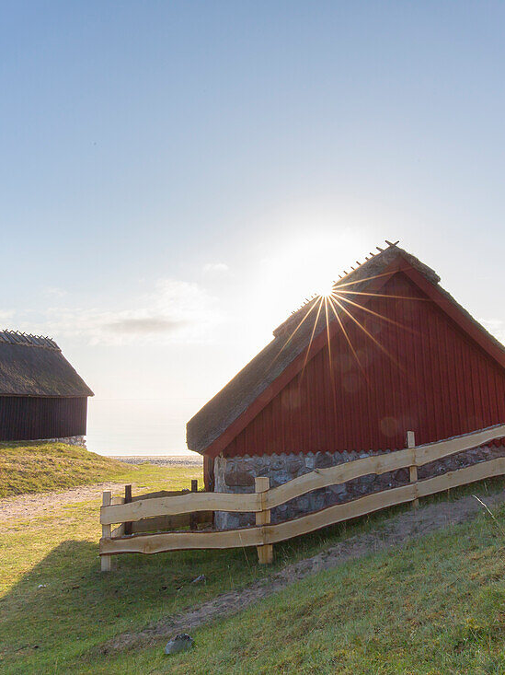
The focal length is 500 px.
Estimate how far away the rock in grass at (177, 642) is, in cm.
593.4
